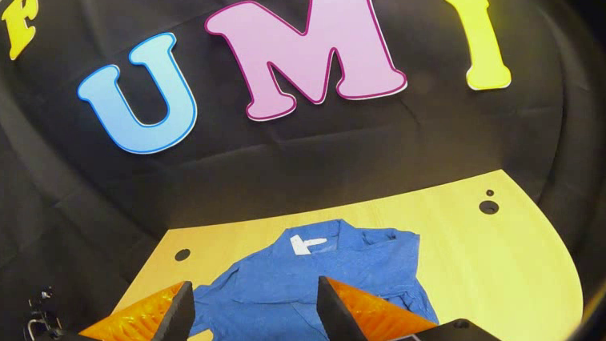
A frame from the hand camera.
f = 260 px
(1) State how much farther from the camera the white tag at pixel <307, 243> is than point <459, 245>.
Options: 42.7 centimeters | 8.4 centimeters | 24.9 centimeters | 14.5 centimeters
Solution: 14.5 centimeters
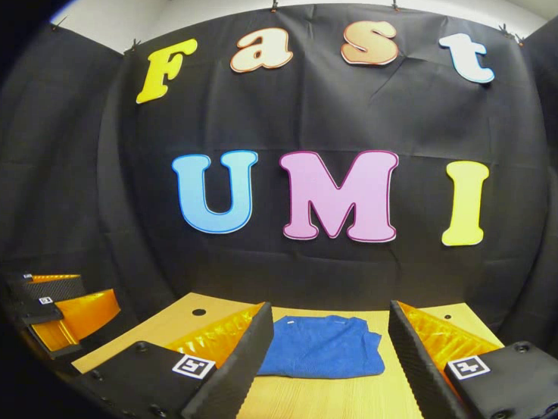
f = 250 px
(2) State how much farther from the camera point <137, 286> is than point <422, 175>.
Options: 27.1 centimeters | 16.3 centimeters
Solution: 27.1 centimeters
